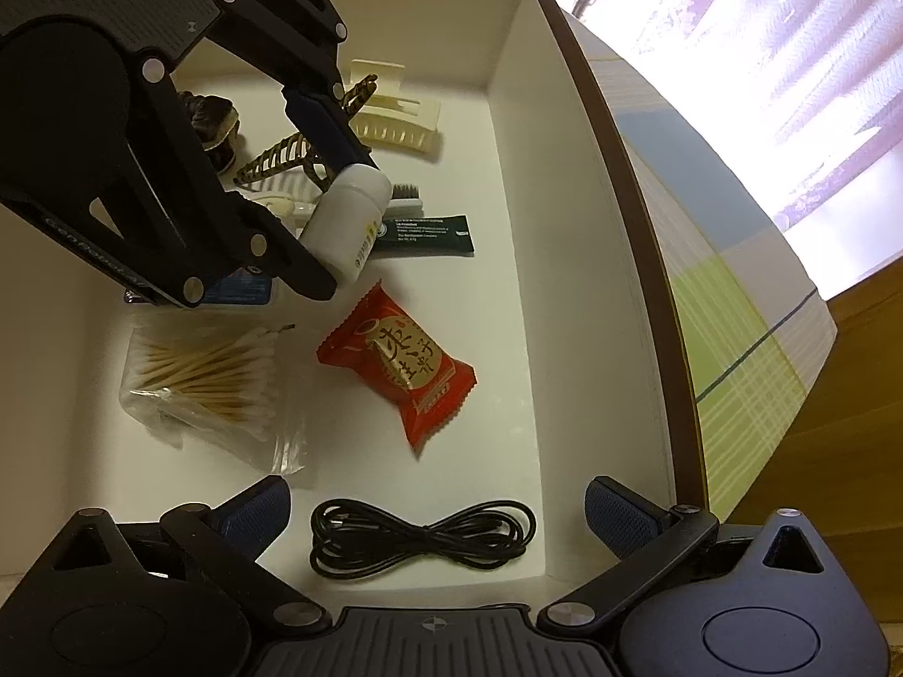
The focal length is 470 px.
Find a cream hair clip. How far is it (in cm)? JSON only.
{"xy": [398, 115], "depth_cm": 25.0}
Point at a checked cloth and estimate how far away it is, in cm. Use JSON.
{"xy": [741, 336], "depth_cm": 28.3}
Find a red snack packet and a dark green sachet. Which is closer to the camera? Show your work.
Red snack packet: at (401, 368), depth ≈ 19.7 cm
Dark green sachet: at (426, 237), depth ≈ 24.4 cm
Comparison: 19.7 < 24.4
Closer: red snack packet
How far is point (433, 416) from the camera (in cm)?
20.8
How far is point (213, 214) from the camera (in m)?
0.107
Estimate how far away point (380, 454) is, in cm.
21.0
